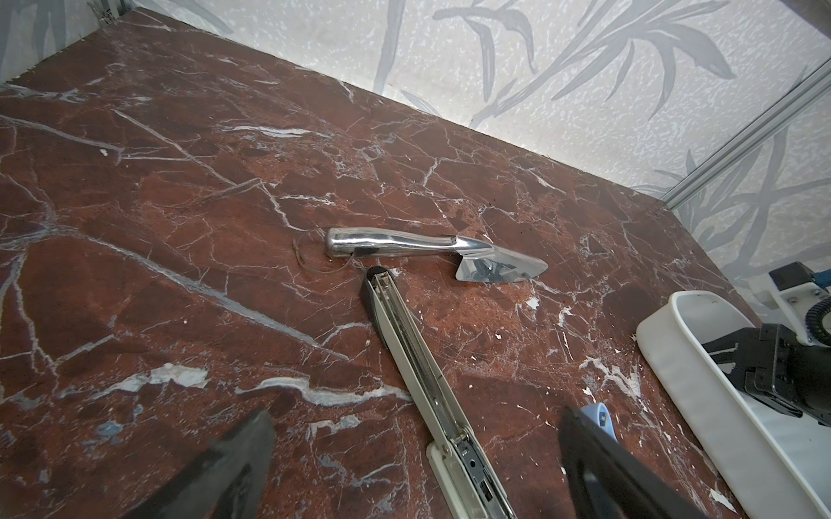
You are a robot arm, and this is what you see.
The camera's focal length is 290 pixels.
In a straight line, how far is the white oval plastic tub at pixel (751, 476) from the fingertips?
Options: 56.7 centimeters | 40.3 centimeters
40.3 centimeters

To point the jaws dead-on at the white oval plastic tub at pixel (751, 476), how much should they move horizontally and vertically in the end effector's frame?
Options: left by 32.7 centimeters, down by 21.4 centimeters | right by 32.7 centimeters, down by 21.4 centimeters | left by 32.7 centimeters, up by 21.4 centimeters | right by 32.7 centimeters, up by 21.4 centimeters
right by 32.7 centimeters, down by 21.4 centimeters

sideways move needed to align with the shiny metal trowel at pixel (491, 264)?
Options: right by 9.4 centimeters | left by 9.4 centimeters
right by 9.4 centimeters

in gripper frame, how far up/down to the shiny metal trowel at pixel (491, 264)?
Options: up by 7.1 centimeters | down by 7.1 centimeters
down by 7.1 centimeters

